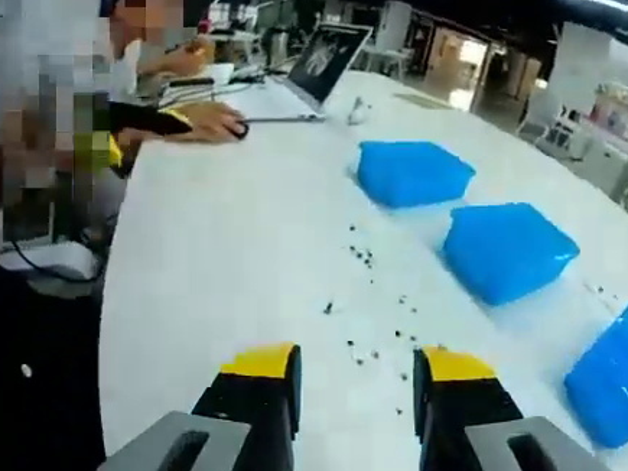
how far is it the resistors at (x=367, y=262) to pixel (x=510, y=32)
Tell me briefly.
Close to 202.6 in.

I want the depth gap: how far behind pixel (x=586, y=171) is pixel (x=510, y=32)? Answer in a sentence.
Depth difference is 47.8 in.

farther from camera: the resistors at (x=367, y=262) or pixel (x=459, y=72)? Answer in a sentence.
The more distant is pixel (x=459, y=72).

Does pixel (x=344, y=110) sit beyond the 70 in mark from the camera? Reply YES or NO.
NO.

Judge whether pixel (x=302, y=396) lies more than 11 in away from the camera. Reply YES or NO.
NO.

